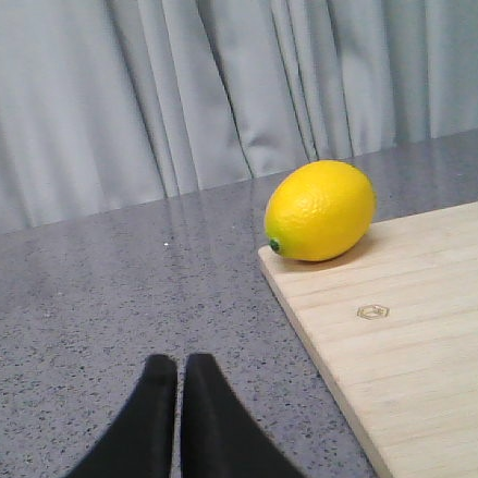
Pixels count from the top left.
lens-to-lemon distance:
353 mm.
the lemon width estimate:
74 mm.
